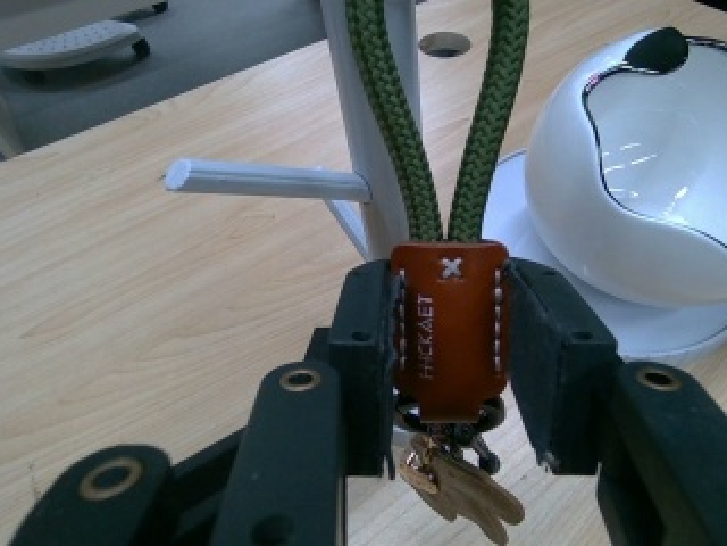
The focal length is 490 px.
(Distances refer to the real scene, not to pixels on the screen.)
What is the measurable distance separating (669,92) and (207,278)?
27.7 cm

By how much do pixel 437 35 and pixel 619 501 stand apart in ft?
1.573

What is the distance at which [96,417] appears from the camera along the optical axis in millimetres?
250

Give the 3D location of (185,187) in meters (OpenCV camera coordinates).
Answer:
(-0.035, -0.017, 0.100)

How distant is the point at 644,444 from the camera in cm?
6.0

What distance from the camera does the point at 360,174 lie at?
5.29 inches

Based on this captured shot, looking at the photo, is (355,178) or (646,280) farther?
(646,280)

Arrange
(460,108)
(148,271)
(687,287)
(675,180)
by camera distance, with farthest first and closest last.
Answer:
1. (460,108)
2. (148,271)
3. (675,180)
4. (687,287)

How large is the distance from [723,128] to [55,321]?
0.379 meters

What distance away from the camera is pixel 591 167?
191 mm

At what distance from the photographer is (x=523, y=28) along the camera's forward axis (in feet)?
0.295

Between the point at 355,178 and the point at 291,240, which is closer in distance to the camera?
the point at 355,178

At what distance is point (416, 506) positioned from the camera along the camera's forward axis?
208mm

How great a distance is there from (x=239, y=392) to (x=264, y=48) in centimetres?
162.9

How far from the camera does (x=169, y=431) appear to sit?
0.241 m

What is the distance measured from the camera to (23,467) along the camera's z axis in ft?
0.777

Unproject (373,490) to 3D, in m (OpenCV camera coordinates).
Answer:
(0.005, 0.094, 0.214)

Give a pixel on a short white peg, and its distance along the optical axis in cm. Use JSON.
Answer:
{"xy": [260, 178], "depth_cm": 11.0}
